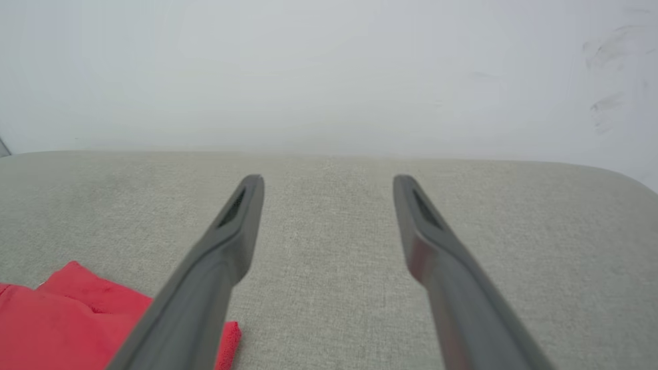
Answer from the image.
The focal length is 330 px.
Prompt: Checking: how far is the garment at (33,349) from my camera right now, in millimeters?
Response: 228 millimeters

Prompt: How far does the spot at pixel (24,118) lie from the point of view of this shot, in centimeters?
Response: 79.8 centimeters

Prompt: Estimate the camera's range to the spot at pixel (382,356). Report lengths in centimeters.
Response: 23.6 centimeters

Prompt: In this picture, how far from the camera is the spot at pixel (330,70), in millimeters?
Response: 575 millimeters

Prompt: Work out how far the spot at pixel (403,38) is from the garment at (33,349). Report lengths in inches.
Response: 22.6 inches

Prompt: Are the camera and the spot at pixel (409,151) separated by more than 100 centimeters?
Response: no

